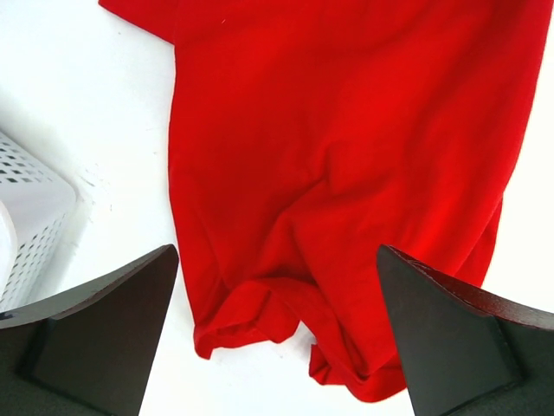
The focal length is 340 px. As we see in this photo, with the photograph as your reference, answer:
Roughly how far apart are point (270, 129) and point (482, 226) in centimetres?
16.3

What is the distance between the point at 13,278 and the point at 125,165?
5.04 inches

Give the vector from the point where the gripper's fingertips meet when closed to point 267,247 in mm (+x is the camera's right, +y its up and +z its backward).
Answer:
(-8, -10, -124)

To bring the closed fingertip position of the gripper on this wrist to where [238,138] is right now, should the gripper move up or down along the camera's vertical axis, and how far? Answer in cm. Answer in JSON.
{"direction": "up", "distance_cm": 7.6}

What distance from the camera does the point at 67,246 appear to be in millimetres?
348

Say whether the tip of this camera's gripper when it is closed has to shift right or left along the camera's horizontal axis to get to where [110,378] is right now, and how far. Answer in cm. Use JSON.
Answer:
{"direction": "left", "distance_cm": 4.5}

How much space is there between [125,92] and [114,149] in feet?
0.170

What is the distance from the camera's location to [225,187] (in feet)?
0.920

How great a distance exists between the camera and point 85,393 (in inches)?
3.17

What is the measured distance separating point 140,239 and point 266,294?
0.135 meters

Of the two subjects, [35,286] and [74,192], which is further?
[35,286]

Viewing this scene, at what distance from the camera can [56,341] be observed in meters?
0.070

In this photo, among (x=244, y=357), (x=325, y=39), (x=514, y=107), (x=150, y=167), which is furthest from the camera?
(x=244, y=357)

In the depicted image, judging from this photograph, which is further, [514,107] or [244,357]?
[244,357]

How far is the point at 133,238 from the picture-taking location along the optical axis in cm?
32.7

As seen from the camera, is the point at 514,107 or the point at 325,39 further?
the point at 325,39

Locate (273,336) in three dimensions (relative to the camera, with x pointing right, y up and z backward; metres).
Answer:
(-0.005, -0.110, -0.304)

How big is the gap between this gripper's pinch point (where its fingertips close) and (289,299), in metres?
0.128

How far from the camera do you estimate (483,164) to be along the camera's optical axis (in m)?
0.223

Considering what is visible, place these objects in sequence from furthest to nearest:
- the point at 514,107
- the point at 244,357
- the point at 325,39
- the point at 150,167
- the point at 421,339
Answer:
the point at 244,357 > the point at 150,167 > the point at 325,39 > the point at 514,107 > the point at 421,339

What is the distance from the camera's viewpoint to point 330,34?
0.228 meters

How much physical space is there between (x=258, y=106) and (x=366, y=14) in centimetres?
9.4

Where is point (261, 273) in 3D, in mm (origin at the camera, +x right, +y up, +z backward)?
(-14, -50, -283)

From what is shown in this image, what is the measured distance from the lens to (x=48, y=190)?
0.284 m

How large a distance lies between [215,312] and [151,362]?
18.1 cm

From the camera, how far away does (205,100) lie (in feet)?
0.853

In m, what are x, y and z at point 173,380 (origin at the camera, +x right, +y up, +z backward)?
(-0.116, -0.184, -0.372)
